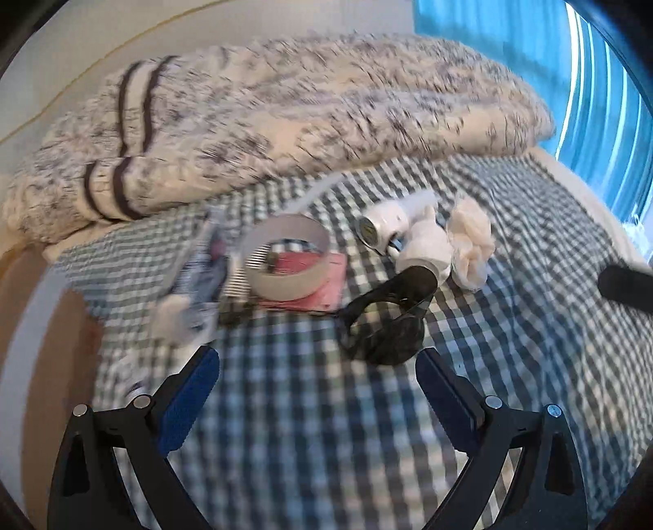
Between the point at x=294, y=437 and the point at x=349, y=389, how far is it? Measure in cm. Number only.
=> 5.0
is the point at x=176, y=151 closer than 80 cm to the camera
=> yes
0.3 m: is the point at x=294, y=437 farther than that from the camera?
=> no
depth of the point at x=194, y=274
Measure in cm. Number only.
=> 16.6
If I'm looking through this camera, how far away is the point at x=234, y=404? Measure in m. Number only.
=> 0.159
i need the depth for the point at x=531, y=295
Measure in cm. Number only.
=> 17.2
